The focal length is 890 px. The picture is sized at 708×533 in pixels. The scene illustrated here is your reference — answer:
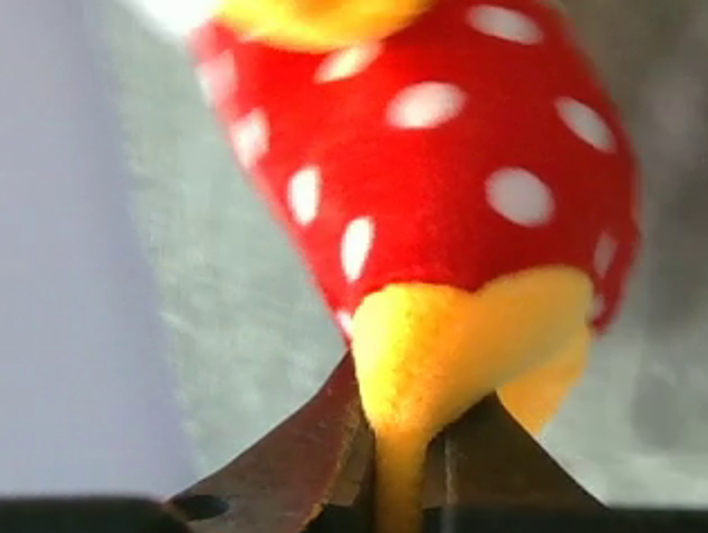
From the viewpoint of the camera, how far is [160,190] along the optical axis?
1.539ft

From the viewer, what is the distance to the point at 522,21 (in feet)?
0.428

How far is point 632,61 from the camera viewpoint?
18.4 cm

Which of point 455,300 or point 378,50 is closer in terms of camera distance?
point 455,300

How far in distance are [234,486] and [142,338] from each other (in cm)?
48.4

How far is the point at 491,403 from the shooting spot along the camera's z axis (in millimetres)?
105

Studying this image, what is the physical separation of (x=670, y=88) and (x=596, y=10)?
0.087 feet

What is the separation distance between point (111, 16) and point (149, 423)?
0.797ft

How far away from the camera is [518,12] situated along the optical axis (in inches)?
5.17

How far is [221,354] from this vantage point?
1.467ft

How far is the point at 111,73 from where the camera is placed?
49.6 cm

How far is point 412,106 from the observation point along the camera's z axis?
121 millimetres

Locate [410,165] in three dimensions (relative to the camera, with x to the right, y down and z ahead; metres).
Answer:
(0.008, -0.013, 0.117)

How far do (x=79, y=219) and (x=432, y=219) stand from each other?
455 mm

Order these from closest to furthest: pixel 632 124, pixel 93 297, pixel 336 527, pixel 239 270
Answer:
pixel 336 527 → pixel 632 124 → pixel 239 270 → pixel 93 297

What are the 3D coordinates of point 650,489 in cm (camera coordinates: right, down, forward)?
(7.2, 5.4, 21.0)

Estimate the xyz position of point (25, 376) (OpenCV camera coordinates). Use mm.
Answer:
(-185, 62, 525)

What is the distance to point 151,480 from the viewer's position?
563mm

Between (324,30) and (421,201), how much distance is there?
0.034 meters

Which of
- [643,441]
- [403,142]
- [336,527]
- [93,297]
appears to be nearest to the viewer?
[336,527]

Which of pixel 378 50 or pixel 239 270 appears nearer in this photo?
pixel 378 50

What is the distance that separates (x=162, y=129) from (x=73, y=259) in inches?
5.05

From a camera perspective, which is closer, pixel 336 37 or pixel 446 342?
pixel 446 342
